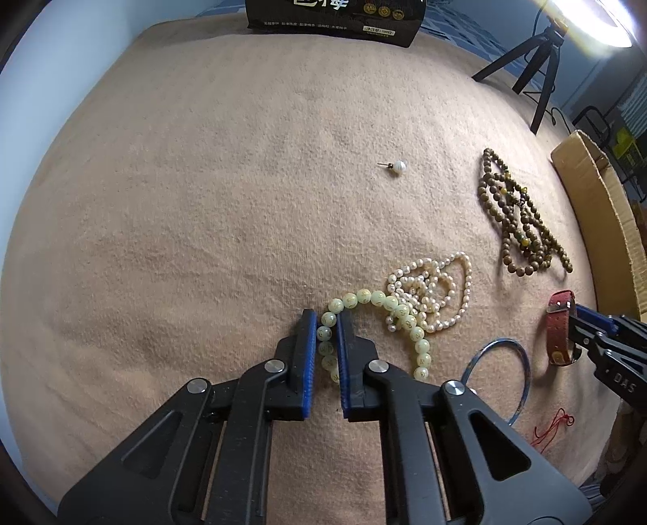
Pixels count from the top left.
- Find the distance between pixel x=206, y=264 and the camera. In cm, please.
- 12.3cm
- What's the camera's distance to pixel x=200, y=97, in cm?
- 16.7cm
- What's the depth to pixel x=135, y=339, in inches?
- 4.1in
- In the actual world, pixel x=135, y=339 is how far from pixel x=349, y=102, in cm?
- 22.8cm
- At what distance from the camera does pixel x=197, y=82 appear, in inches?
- 6.9in
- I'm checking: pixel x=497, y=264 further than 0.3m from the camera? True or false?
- False
